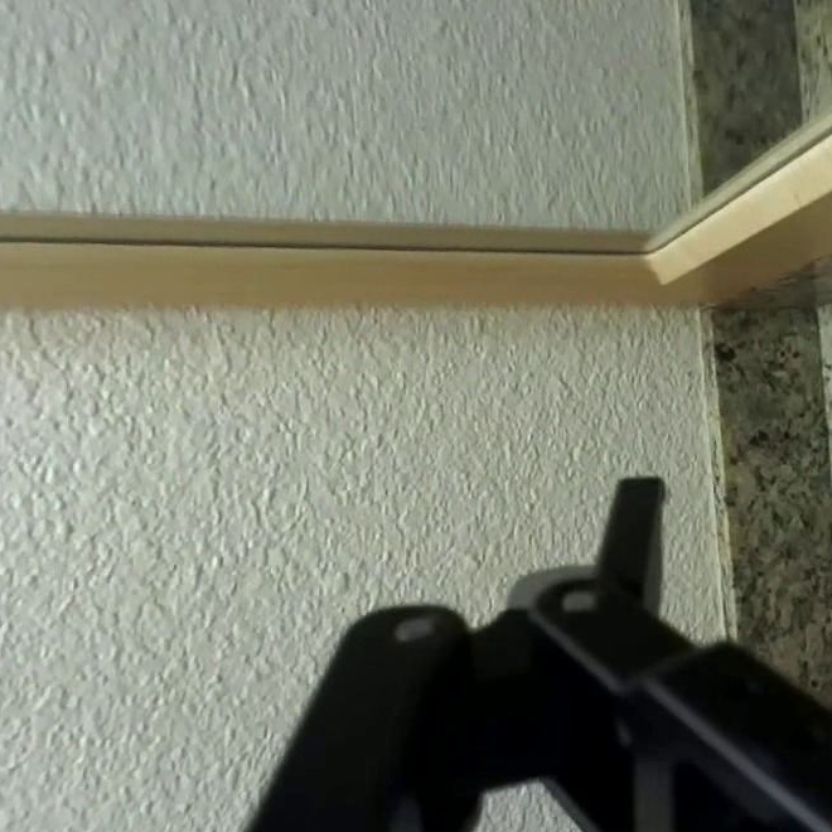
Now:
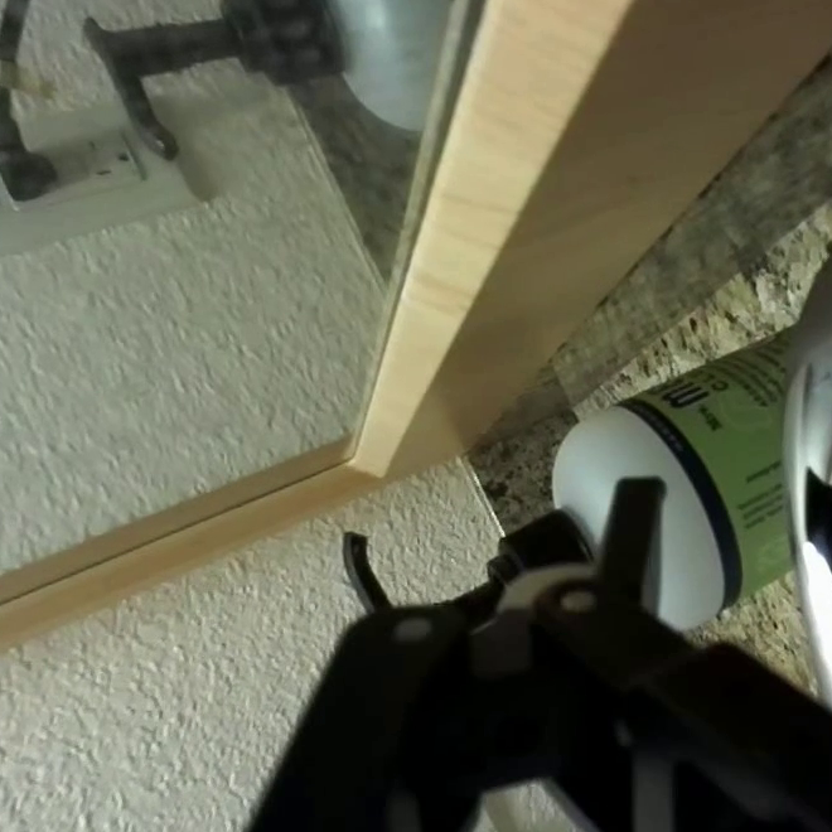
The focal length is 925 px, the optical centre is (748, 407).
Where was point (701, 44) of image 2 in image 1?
out of view
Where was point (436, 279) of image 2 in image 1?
out of view
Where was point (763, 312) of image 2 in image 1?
out of view
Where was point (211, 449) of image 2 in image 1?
[493, 207]
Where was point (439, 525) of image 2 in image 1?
[659, 365]
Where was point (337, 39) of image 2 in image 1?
out of view
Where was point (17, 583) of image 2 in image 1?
[340, 234]
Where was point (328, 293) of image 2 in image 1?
[641, 110]
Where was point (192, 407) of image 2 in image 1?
[490, 162]
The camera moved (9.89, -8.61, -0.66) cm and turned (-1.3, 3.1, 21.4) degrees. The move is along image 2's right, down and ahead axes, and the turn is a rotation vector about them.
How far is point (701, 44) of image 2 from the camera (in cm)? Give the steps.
Same point in image 1: out of view, so can't triangulate
Depth ≈ 13.3 cm
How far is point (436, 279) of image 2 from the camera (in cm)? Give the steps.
Same point in image 1: out of view, so can't triangulate
Depth ≈ 20.3 cm
